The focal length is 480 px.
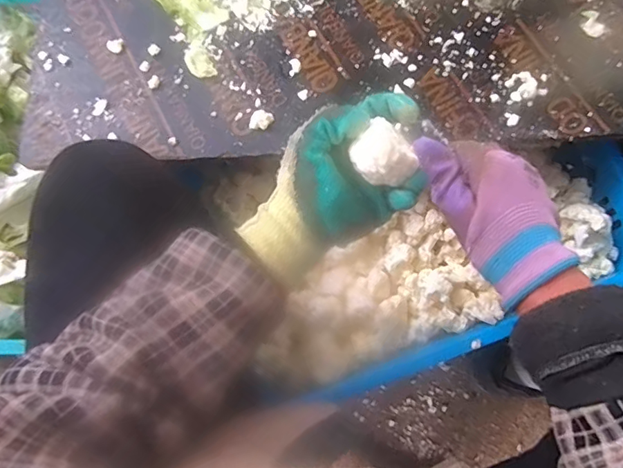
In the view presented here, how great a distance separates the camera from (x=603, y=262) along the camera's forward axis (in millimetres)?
593

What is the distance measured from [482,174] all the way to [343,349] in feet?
0.992

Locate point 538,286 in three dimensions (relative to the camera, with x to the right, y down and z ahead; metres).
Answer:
(0.149, 0.034, 0.309)

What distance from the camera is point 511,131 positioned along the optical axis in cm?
49.1

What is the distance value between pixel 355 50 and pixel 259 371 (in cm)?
38.0

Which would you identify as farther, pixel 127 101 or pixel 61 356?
pixel 127 101

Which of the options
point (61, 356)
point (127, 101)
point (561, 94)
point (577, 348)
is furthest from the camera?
point (127, 101)

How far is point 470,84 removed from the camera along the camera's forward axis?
0.512 meters

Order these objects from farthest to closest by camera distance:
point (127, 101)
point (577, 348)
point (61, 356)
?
1. point (127, 101)
2. point (61, 356)
3. point (577, 348)

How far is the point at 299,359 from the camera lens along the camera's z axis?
565 mm

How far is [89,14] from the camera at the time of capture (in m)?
0.588

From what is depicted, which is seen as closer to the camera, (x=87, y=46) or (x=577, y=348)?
(x=577, y=348)

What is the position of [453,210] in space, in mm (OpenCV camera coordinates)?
(100, -17, 334)

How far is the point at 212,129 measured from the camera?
0.529 m

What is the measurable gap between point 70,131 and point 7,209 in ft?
0.654

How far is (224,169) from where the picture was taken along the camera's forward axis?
24.24 inches

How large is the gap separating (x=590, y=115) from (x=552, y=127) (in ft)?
0.141

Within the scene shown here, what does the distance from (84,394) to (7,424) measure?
0.040 metres

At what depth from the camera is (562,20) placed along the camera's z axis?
1.714 ft

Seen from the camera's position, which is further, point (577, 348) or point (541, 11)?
point (541, 11)

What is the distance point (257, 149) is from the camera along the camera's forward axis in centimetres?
52.1

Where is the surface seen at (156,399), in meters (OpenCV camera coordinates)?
(-0.104, 0.112, 0.335)

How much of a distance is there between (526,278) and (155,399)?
0.261 meters
